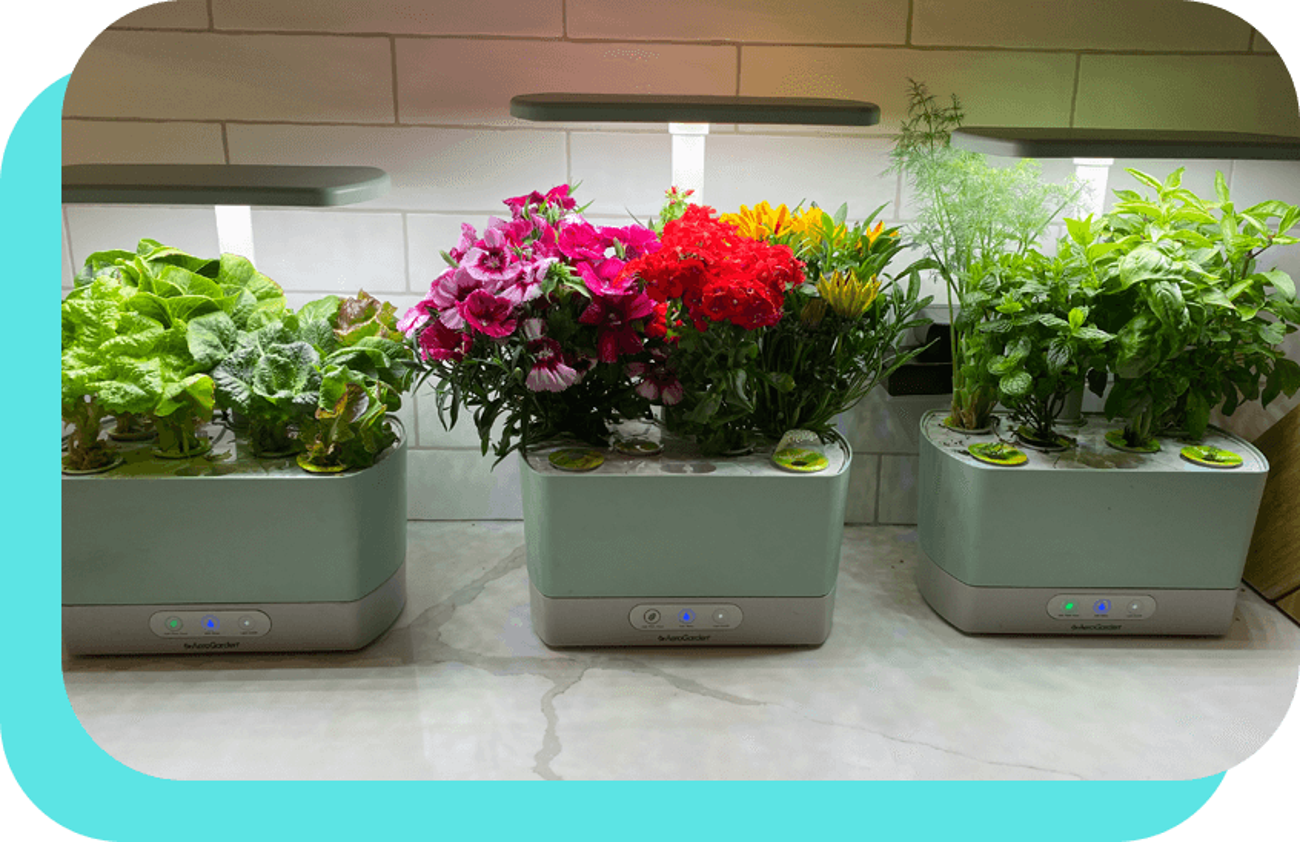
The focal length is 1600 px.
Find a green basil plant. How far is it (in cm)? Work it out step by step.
Location: (1038, 335)
Edges: (1027, 252), (1050, 444)
Span in the image = √((1050 − 1027)² + (444 − 252)²) = 193 px
Actual span ≈ 15.2 cm
Distance from the camera = focal length × actual span / span in the image = 1600 × 15.2 / 193 = 126.0 cm
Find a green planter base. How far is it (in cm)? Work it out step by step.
Location: (1084, 537)
Edges: (918, 533), (1250, 540)
Span in the image = √((1250 − 918)² + (540 − 533)²) = 332 px
Actual span ≈ 26.5 cm
Distance from the camera = focal length × actual span / span in the image = 1600 × 26.5 / 332 = 127.7 cm
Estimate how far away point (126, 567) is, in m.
1.224
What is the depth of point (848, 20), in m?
1.241
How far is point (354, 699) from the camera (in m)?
1.212
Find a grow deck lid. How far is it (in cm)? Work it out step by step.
Location: (692, 109)
Edges: (510, 106), (879, 112)
Span in the image = √((879 − 510)² + (112 − 106)²) = 369 px
Actual span ≈ 26.8 cm
Distance from the camera = focal length × actual span / span in the image = 1600 × 26.8 / 369 = 116.2 cm
